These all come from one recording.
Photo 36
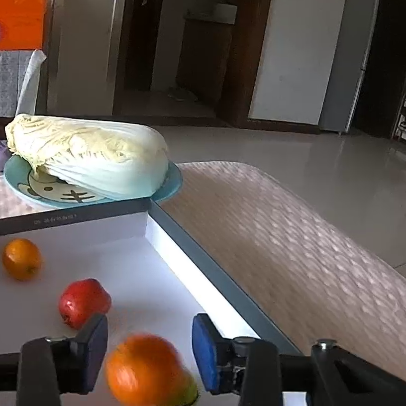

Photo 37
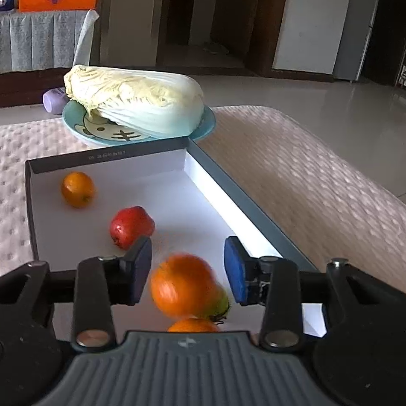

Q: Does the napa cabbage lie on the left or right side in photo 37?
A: Left.
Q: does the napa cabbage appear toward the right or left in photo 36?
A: Left.
